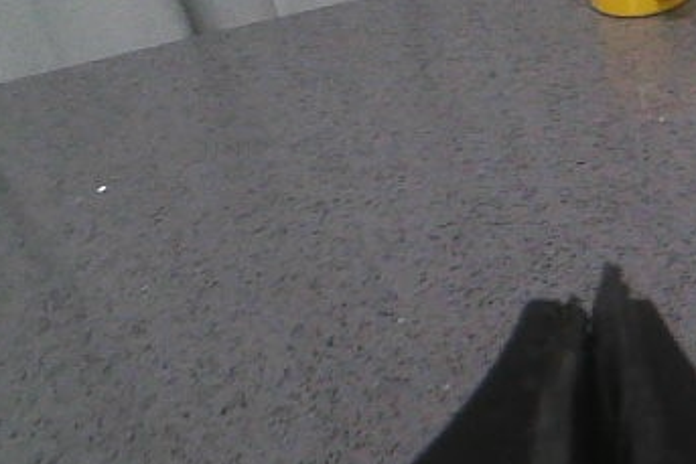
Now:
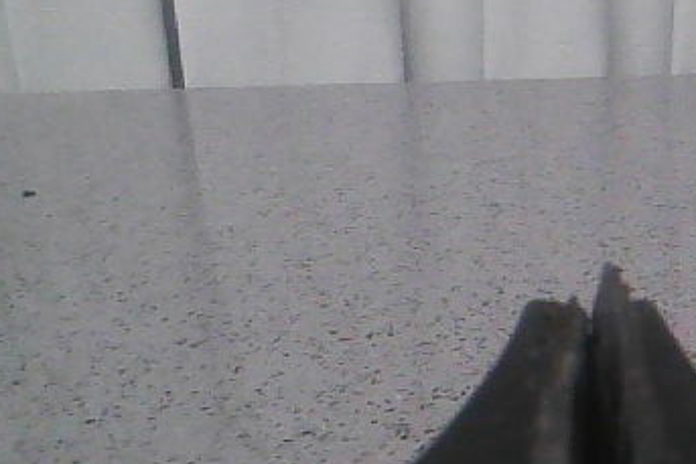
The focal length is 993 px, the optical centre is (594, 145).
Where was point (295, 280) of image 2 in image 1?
[136, 358]
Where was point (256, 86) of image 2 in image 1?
[33, 76]
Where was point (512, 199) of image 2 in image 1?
[335, 193]
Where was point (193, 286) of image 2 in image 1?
[33, 391]
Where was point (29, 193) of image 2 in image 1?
out of view
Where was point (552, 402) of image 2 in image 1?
on the gripper
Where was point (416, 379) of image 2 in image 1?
[281, 462]
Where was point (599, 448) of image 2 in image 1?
on the gripper
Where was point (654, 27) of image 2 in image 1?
out of view
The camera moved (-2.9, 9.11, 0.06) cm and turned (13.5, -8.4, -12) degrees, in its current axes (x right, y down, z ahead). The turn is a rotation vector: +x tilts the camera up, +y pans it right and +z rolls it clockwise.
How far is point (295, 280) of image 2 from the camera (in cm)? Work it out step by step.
In image 1: (136, 358)
Lens distortion: small
With the camera's turn undone = (136, 358) rotated by (-13.5, 8.4, 12) degrees = (219, 508)
Parallax in y = 508 − 280 = 228 px
Pixels from centre = 508 − 145 = 363 px
Depth = (focal length × move down − pixels from centre × move ahead) ÷ parallax = (993 × 9.11 − 363 × 0.06) ÷ 228 = (9046.23 − 21.78) ÷ 228 = 9024.45 ÷ 228 = 39.6 cm
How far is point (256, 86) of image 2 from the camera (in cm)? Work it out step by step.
In image 1: (33, 76)
Lens distortion: small
With the camera's turn undone = (33, 76) rotated by (-13.5, 8.4, 12) degrees = (212, 213)
Parallax in y = 213 − 86 = 127 px
Pixels from centre = 213 − 145 = 68 px
Depth = (focal length × move down − pixels from centre × move ahead) ÷ parallax = (993 × 9.11 − 68 × 0.06) ÷ 127 = (9046.23 − 4.08) ÷ 127 = 9042.15 ÷ 127 = 71.2 cm
